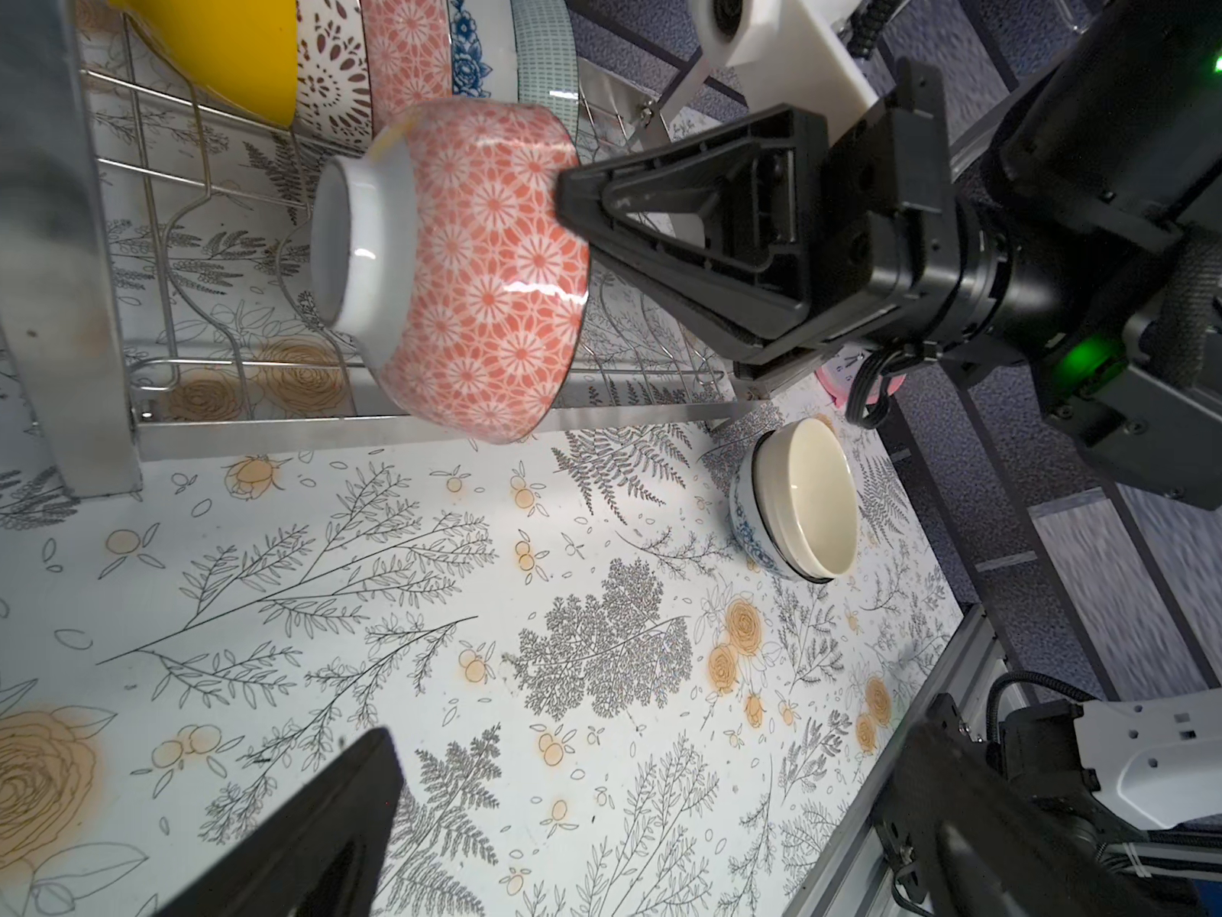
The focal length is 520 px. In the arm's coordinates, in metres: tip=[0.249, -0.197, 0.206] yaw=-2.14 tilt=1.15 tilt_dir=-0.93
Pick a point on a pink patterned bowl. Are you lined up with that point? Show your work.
Pink patterned bowl: pixel (450, 265)
Going straight down, the gripper lands at: (375, 777)
Offset right in the picture ≈ -0.050 m, after correcting for the viewing angle (in raw pixels, the point is right of the landing spot)
Offset up in the picture ≈ 0.111 m
Picture right, in the arm's axes = (cos(yaw), sin(yaw)) = (cos(-2.14), sin(-2.14)) = (-0.539, -0.842)
Picture up, in the arm's axes = (-sin(yaw), cos(yaw)) = (0.842, -0.539)
Move = offset right · picture right + offset up · picture up = -0.050 · (-0.539, -0.842) + 0.111 · (0.842, -0.539) = (0.120, -0.018) m
Goal = tip + move = (0.249, -0.197) + (0.120, -0.018) = (0.369, -0.215) m
Distance to move = √(0.120² + (-0.018)²) = 0.121 m
Lined up (within 0.02 m)? 0.121 ≥ 0.02, so no
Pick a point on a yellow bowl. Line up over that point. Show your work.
Yellow bowl: pixel (227, 40)
Going straight down, the gripper lands at: (375, 777)
Offset right in the picture ≈ -0.141 m
Offset up in the picture ≈ 0.235 m
Picture right, in the arm's axes = (cos(yaw), sin(yaw)) = (cos(-2.14), sin(-2.14)) = (-0.539, -0.842)
Picture up, in the arm's axes = (-sin(yaw), cos(yaw)) = (0.842, -0.539)
Move = offset right · picture right + offset up · picture up = -0.141 · (-0.539, -0.842) + 0.235 · (0.842, -0.539) = (0.274, -0.008) m
Goal = tip + move = (0.249, -0.197) + (0.274, -0.008) = (0.523, -0.205) m
Distance to move = √(0.274² + (-0.008)²) = 0.274 m
Lined up before moving (within 0.02 m)? 0.274 ≥ 0.02, so no
